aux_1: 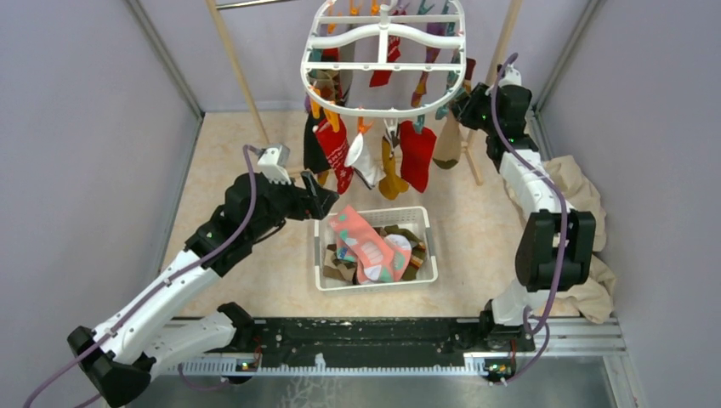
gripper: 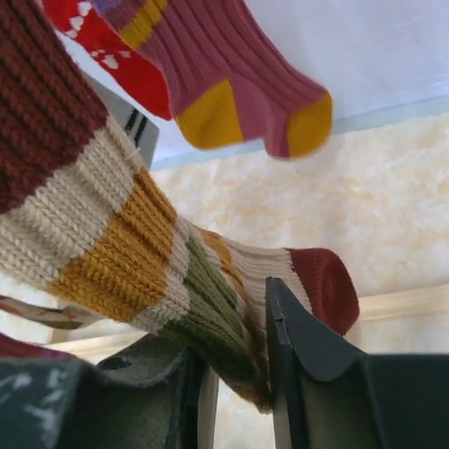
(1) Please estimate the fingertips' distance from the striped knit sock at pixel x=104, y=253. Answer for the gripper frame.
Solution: 8.2 cm
